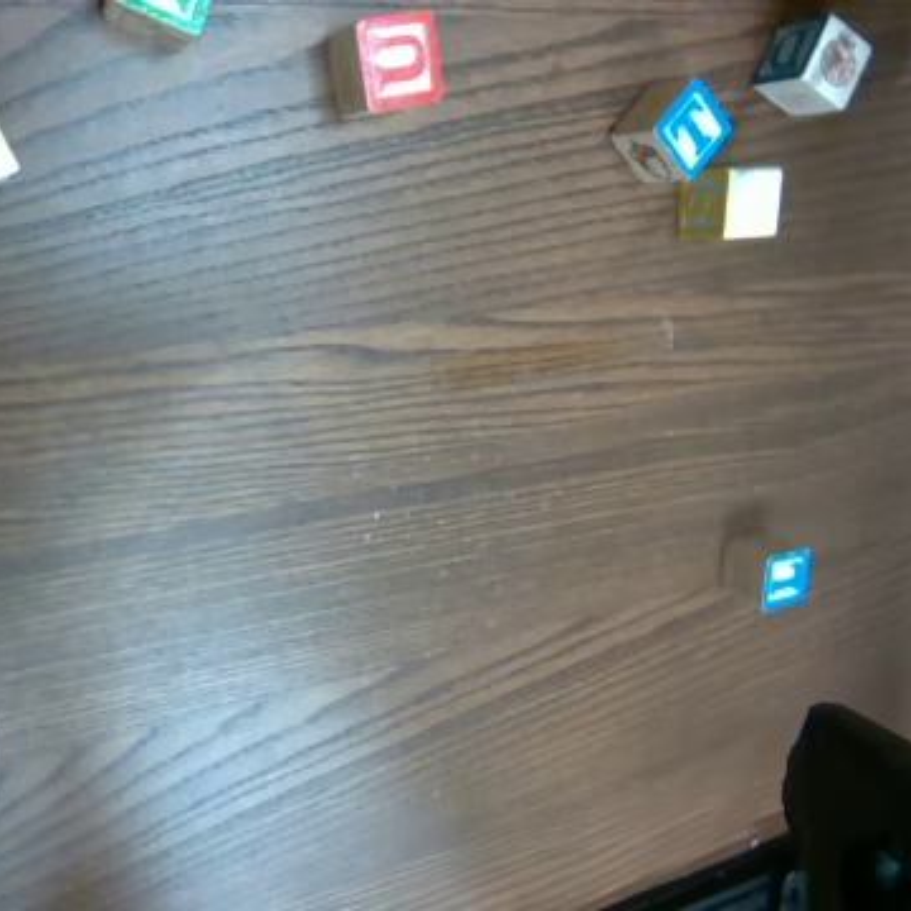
the blue-topped cube near (671,130) lateral side	right
the yellow cube near (735,193) lateral displacement	right 168 millimeters
the yellow cube near (735,193) up/down from approach axis (gripper frame)	up 18 millimeters
